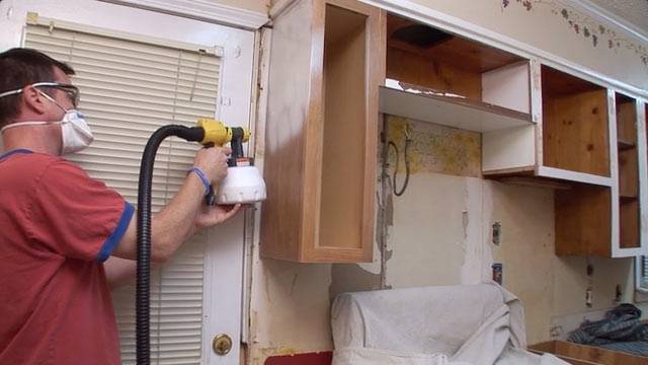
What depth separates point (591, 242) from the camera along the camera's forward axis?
2174mm

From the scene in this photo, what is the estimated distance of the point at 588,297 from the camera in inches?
96.1

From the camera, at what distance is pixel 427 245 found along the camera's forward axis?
5.98 ft

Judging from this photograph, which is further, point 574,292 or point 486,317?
point 574,292

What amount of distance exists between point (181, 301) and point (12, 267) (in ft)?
1.62

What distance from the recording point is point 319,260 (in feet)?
3.77

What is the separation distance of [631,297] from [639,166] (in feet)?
3.18

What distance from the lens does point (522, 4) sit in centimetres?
192

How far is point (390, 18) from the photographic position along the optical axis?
1440mm

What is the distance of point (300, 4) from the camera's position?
1.28 m

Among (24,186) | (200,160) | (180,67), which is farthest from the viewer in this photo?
(180,67)

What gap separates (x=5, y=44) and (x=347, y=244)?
1.03 metres

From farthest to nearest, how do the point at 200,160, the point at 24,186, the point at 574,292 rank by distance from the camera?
the point at 574,292, the point at 200,160, the point at 24,186

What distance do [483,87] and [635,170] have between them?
100cm

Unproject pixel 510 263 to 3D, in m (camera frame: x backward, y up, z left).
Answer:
(-2.09, -0.38, -0.89)

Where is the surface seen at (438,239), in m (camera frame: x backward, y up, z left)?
(-1.85, -0.24, -0.48)

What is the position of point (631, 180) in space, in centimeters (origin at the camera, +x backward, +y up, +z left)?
(-228, 1, -159)

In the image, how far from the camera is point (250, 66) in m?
1.40

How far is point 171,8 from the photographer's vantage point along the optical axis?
1.29m

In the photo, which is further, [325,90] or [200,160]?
[325,90]

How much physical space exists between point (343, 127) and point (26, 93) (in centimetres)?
82

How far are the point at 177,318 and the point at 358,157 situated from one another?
69 centimetres

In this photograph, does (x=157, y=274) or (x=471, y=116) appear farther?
(x=471, y=116)
